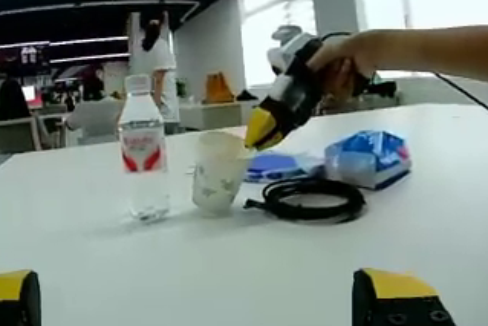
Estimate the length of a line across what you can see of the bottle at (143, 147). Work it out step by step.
Actual size: about 5.4 cm
Edge pixels: (121, 151), (165, 145)
Apparent size = sqrt((165 - 121)^2 + (151 - 145)^2) = 44 px
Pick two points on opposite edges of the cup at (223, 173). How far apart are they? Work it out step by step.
Actual size: about 5.9 cm
Edge pixels: (194, 170), (243, 176)
Apparent size = sqrt((243 - 194)^2 + (176 - 170)^2) = 49 px
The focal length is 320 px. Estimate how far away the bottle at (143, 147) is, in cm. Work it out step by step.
Depth = focal length * actual size / apparent size = 320 * 5.4 / 44 = 39.3 cm
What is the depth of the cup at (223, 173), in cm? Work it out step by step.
Depth = focal length * actual size / apparent size = 320 * 5.9 / 49 = 38.5 cm
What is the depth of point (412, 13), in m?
2.293
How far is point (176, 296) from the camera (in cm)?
22.8
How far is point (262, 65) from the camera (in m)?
5.041
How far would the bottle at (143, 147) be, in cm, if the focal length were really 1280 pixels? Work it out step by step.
Depth = focal length * actual size / apparent size = 1280 * 5.4 / 44 = 157.1 cm
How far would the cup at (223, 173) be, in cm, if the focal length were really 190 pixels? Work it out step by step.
Depth = focal length * actual size / apparent size = 190 * 5.9 / 49 = 22.9 cm
